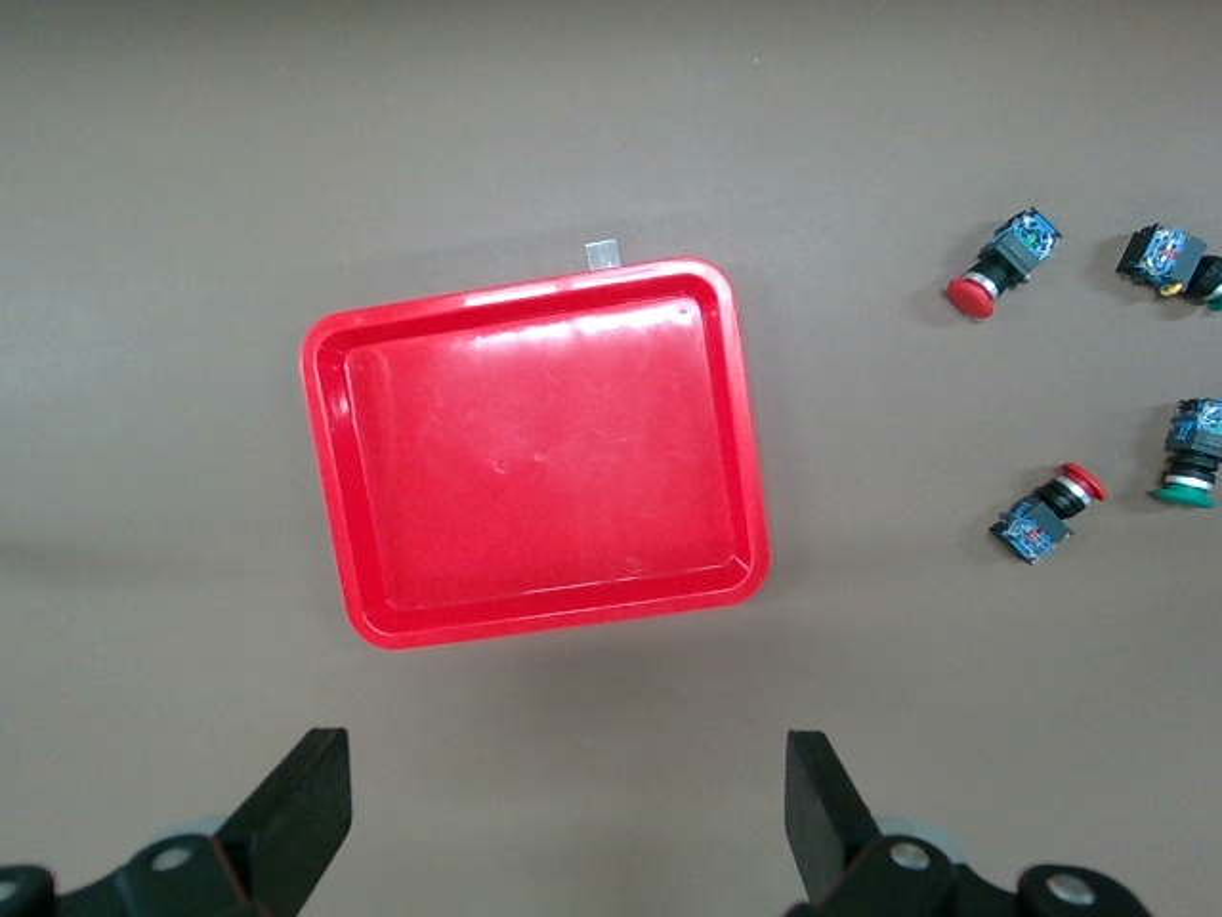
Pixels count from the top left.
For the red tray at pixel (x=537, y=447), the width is 0.333 m.
